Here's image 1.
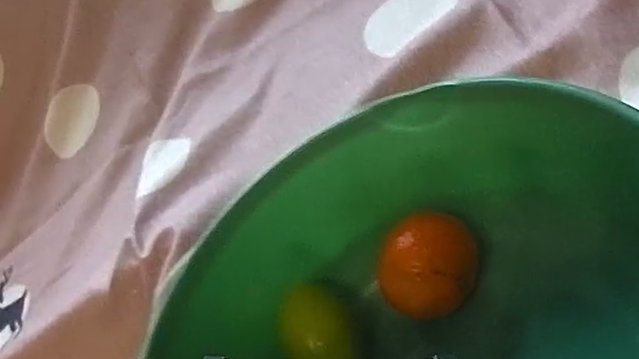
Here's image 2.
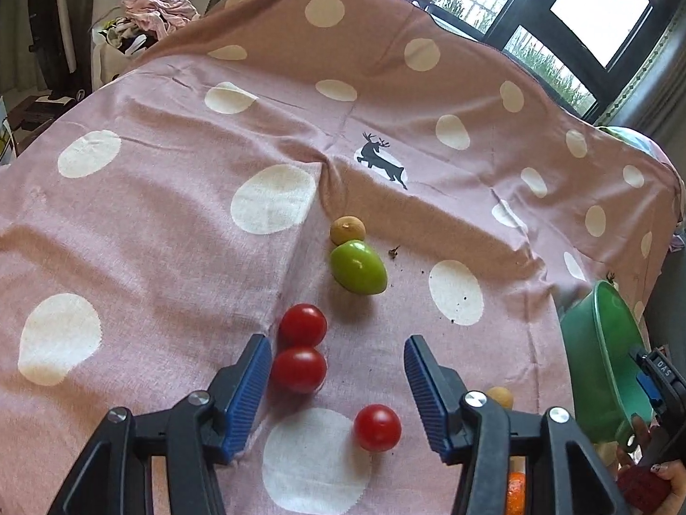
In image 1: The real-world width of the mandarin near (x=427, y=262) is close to 1.6 inches.
